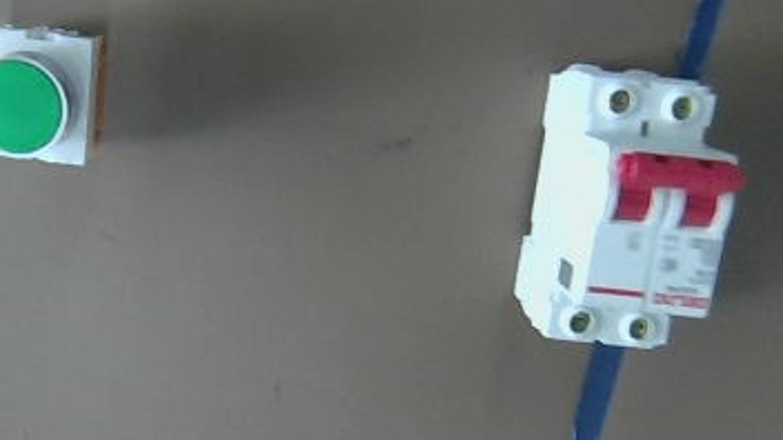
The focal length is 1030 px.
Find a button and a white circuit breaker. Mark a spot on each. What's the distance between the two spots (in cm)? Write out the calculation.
Button: pixel (38, 105), depth ≈ 27.1 cm
White circuit breaker: pixel (635, 238), depth ≈ 27.5 cm
Difference across the image ≈ 16.2 cm
Depth difference = 27.5 - 27.1 = 0.4 cm
Distance = sqrt(difference across the image^2 + depth difference^2) = sqrt(16.2^2 + 0.4^2) = 16.2 cm
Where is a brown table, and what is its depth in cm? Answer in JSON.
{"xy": [270, 394], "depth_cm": 35.7}
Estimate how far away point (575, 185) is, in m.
0.29
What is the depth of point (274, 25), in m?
0.32
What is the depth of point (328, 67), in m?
0.33
